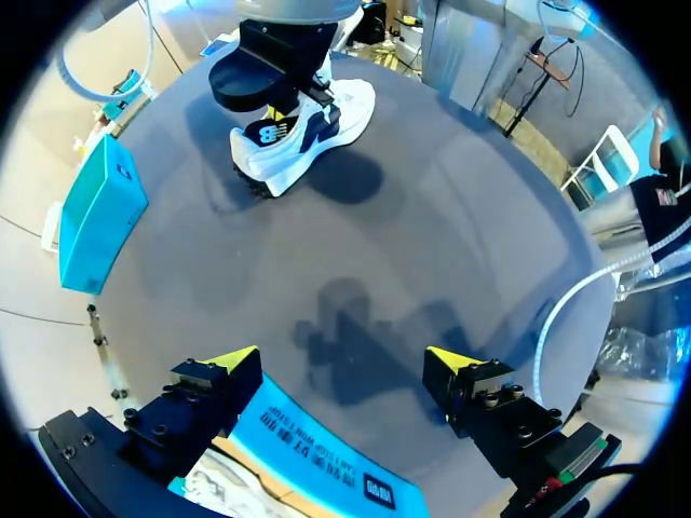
[request] How much distance separates the camera from the spot at pixel (x=379, y=253)? (in cm) Answer in a sentence.
[reply] From the viewpoint of this photo, the spot at pixel (x=379, y=253) is 31.1 centimeters away.
[request] Depth to the spot at pixel (x=329, y=276), please. (in cm) Answer in a sentence.
[reply] The estimated depth of the spot at pixel (x=329, y=276) from the camera is 30.8 centimeters.
[request] distance from camera to the spot at pixel (x=279, y=166)? (in cm) Answer in a sentence.
[reply] The spot at pixel (x=279, y=166) has a depth from the camera of 29.6 centimeters.
[request] Distance of the spot at pixel (x=464, y=368) from the lens? (in cm) Answer in a sentence.
[reply] The picture puts the spot at pixel (x=464, y=368) at a depth of 7.6 centimeters.
